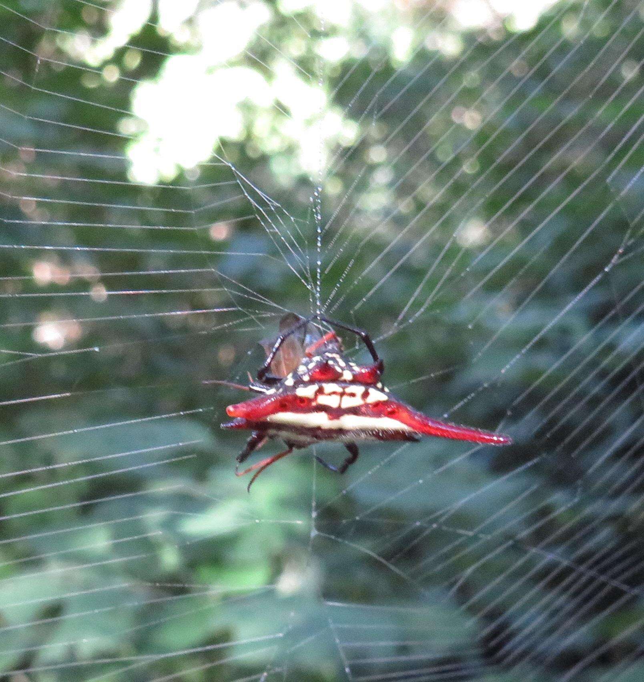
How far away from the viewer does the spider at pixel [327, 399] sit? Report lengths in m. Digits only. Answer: 0.081
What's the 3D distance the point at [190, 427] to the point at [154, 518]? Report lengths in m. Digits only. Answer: 0.009
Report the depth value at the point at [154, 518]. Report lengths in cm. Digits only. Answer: 10.6
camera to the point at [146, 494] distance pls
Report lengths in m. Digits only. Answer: 0.108
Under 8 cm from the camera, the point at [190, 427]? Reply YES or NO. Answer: NO
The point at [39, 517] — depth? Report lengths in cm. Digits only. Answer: 10.4
